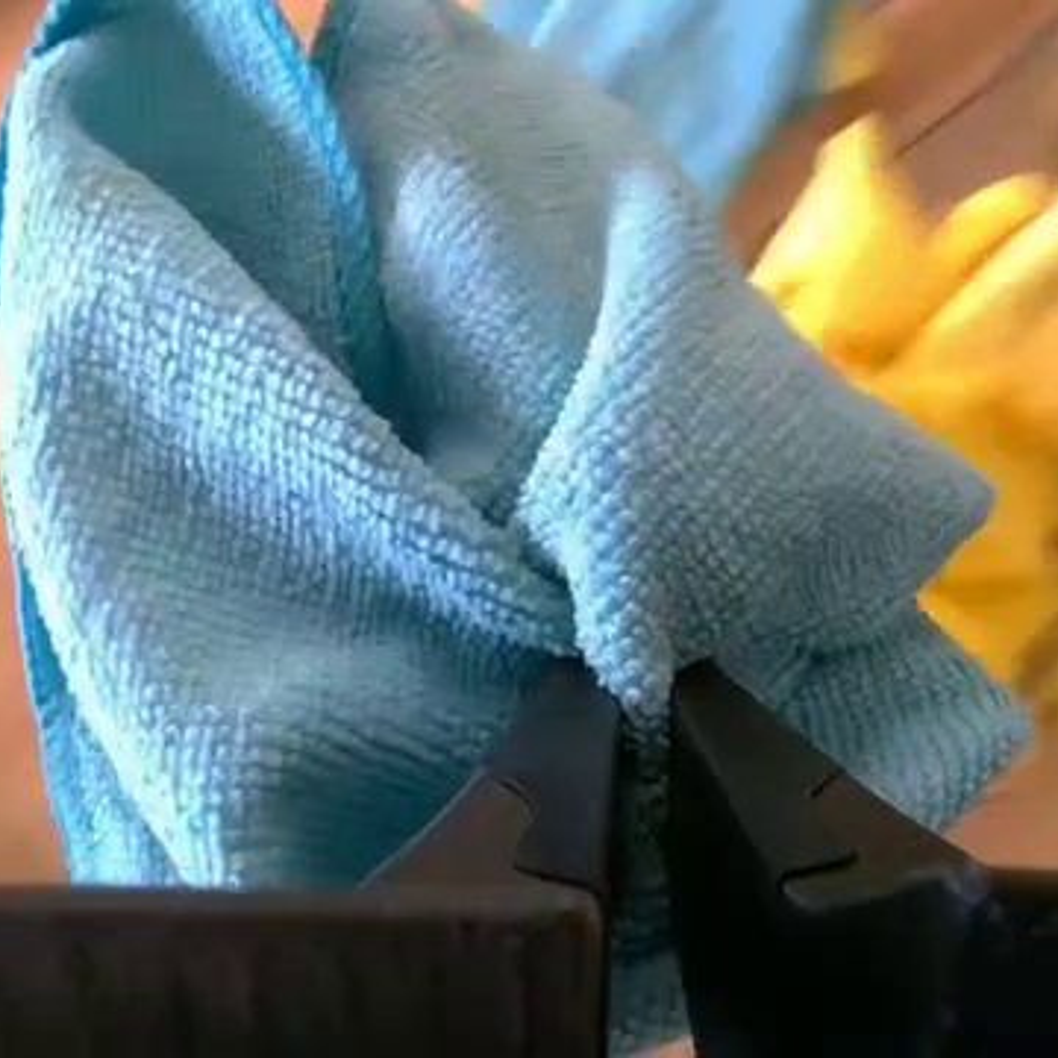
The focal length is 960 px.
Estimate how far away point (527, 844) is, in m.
0.06
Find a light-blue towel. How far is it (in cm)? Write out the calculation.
Position in the image: (433, 336)
Edge pixels: (10, 523), (977, 523)
Size in pixels = 977 - 10 = 967 px
True size ≈ 12.1 cm
Depth = focal length * true size / size in pixels = 960 * 12.1 / 967 = 12.0 cm
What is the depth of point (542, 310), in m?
0.12
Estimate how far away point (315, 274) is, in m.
0.13
